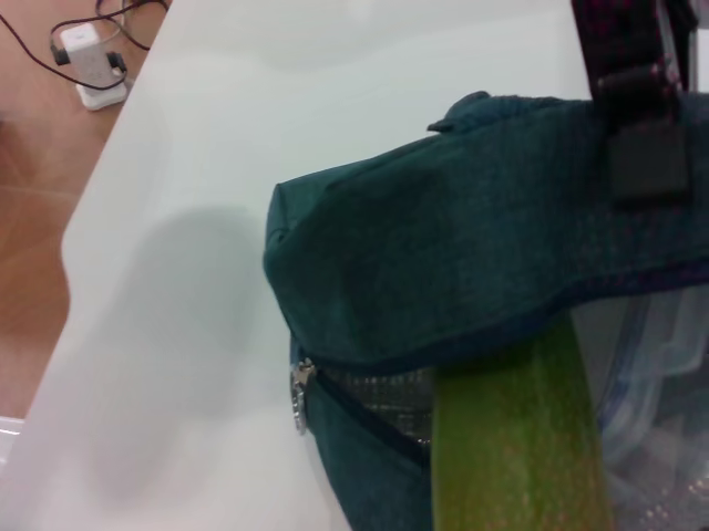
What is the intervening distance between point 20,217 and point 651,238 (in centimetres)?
149.1

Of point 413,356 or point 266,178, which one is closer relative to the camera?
point 413,356

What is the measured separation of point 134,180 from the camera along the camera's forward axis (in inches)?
17.38

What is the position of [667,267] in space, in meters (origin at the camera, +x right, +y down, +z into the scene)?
(0.080, 0.000, 0.176)

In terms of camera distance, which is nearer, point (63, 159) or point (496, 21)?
point (496, 21)

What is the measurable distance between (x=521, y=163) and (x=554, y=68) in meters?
0.364

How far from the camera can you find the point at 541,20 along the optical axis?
1.752 feet

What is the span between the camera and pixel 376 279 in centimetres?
19.9

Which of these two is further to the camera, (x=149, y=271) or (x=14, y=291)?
(x=14, y=291)

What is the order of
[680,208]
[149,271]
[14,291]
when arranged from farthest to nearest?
[14,291]
[149,271]
[680,208]

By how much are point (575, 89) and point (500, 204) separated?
0.354 m

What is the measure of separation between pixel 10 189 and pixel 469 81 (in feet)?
4.214

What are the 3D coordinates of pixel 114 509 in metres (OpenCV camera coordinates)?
(-0.122, 0.120, 0.335)

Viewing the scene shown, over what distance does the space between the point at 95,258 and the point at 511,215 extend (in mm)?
307

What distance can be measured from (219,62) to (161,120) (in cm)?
6.7

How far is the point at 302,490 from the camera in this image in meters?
0.339

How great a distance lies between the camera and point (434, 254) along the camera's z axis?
18.6cm

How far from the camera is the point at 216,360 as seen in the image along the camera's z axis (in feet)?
1.238

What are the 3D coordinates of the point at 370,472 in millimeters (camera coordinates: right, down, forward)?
(3, 69, 224)

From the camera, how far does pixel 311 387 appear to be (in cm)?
26.0

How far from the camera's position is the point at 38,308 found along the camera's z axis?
1327mm

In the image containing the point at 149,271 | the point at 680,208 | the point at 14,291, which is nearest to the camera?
the point at 680,208

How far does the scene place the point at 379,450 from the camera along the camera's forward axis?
222 millimetres
